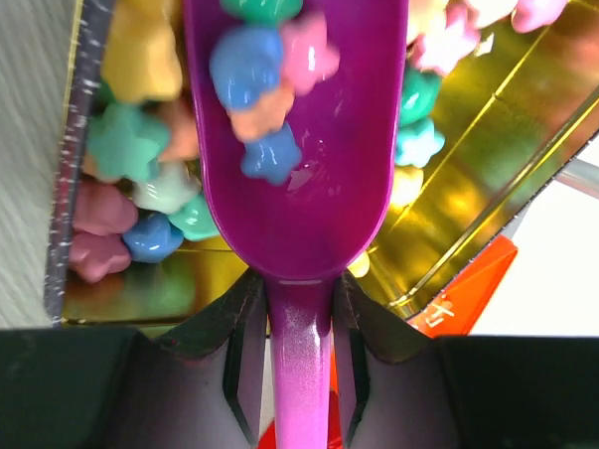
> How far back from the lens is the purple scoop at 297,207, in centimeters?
It's 14.2 centimeters away.
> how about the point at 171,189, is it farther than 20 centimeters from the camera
no
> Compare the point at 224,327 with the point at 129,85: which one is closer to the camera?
The point at 224,327 is nearer the lens.
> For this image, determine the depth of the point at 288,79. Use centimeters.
The depth is 12.5 centimeters.
